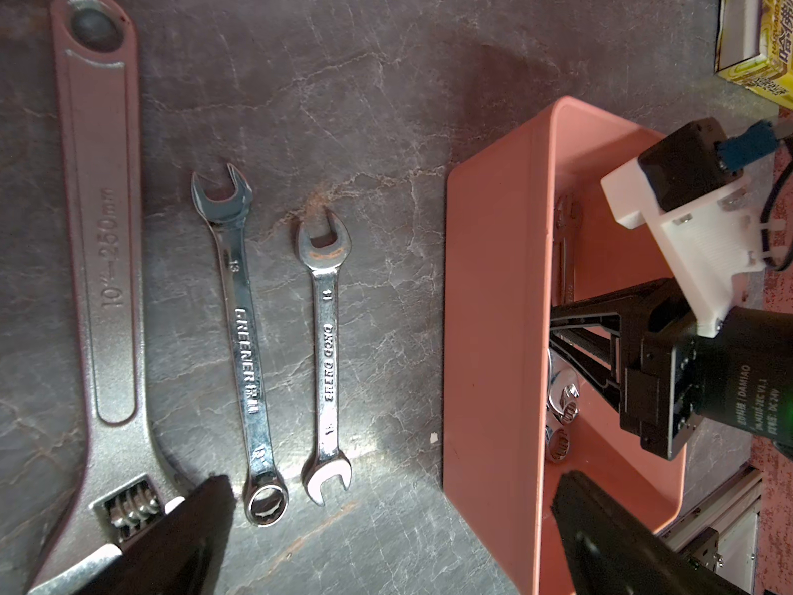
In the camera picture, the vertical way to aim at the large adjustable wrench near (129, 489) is down.
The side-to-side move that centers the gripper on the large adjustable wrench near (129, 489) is 11.2 cm left.
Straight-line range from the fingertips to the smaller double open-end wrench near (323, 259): 11.5 cm.
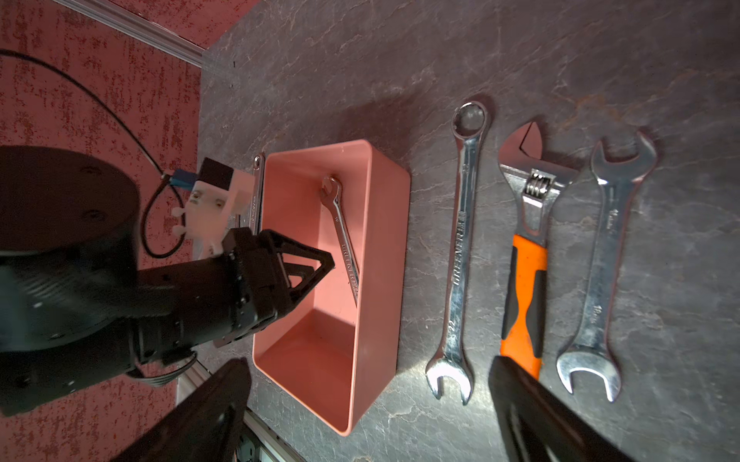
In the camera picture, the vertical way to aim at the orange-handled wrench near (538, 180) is up.
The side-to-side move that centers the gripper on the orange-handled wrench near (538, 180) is 13.4 cm right.
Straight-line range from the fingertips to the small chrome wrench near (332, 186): 27.4 cm.
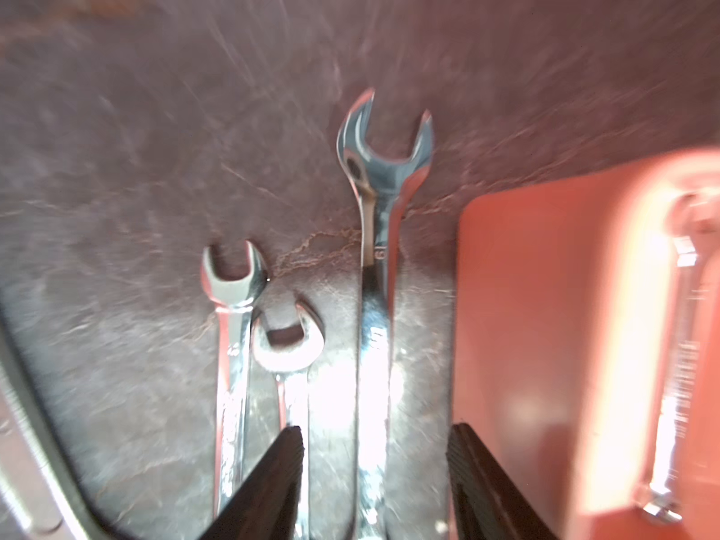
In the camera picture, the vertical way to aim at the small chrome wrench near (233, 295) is up.
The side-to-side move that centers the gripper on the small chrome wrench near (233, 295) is 5.9 cm left.
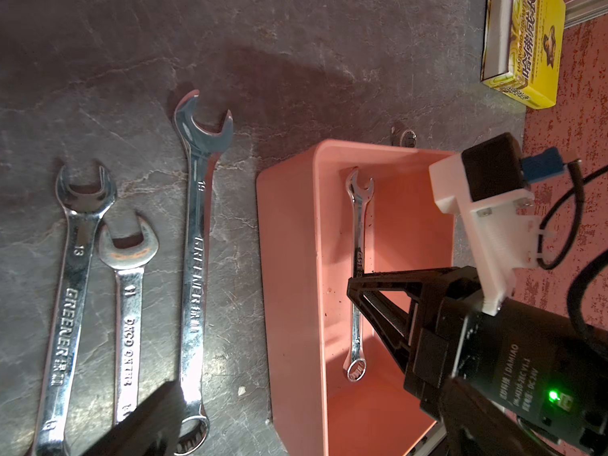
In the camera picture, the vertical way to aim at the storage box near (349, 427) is down.
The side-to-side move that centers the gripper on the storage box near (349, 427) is 3.4 cm right.
